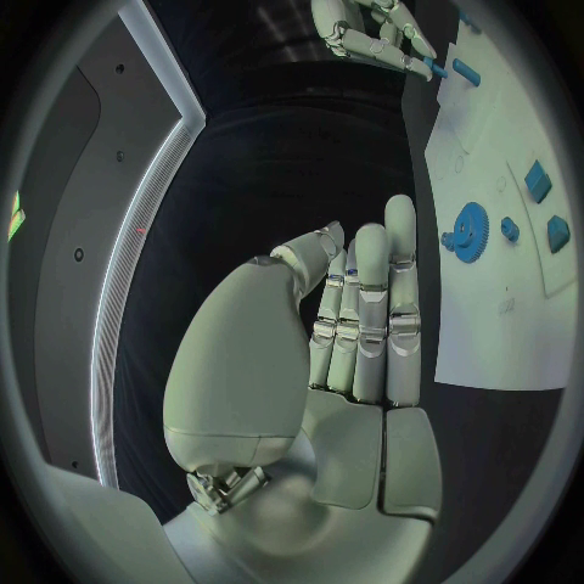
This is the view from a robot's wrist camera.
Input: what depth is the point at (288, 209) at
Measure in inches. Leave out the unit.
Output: 26.5
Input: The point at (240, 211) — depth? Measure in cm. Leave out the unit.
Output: 72.4
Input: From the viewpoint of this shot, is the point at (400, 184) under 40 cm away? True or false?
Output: False.
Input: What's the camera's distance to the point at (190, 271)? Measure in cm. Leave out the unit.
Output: 73.3
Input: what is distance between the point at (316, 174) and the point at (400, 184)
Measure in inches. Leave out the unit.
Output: 15.2
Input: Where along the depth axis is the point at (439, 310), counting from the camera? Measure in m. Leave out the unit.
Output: 0.199
